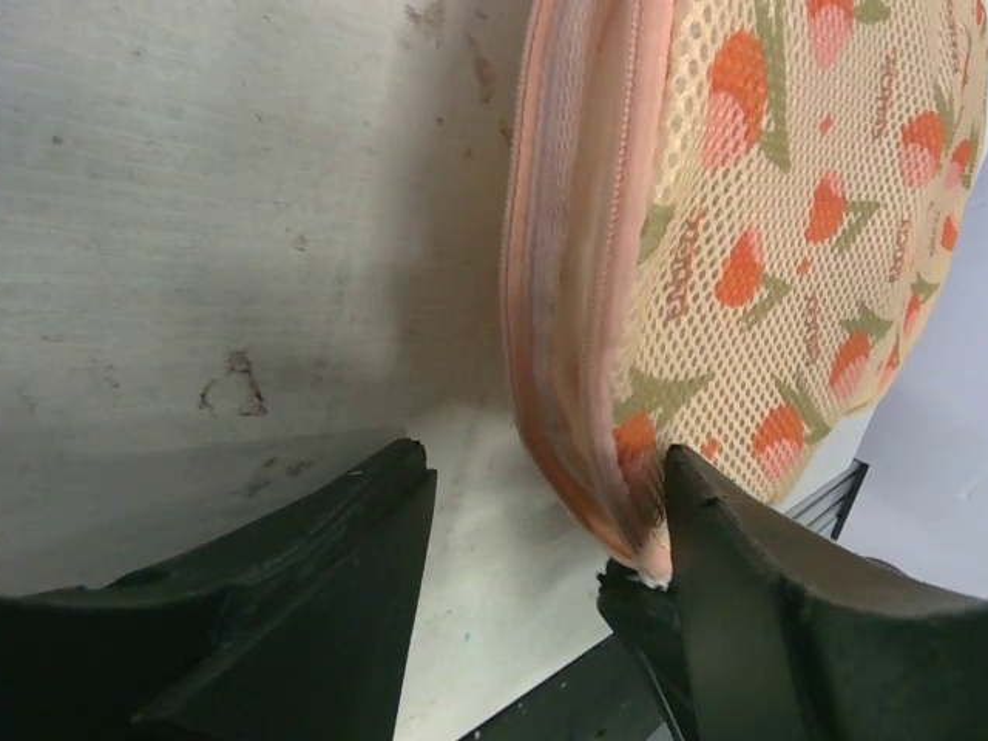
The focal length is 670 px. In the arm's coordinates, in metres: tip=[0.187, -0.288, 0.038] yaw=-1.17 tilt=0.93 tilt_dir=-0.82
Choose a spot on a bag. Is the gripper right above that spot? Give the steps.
Bag: pixel (749, 131)
Where the gripper would land: (458, 408)
Offset right in the image ≈ 0.043 m
Offset up in the image ≈ 0.064 m
Image right, in the arm's axes = (cos(yaw), sin(yaw)) = (cos(-1.17), sin(-1.17)) = (0.390, -0.921)
Image up, in the arm's axes = (-sin(yaw), cos(yaw)) = (0.921, 0.390)
Move = offset right · image right + offset up · image up = 0.043 · (0.390, -0.921) + 0.064 · (0.921, 0.390) = (0.076, -0.015) m
Goal = tip + move = (0.187, -0.288) + (0.076, -0.015) = (0.263, -0.303) m
Length of the move = √(0.076² + (-0.015)²) = 0.077 m
Lined up (within 0.02 m)? 0.077 ≥ 0.02, so no
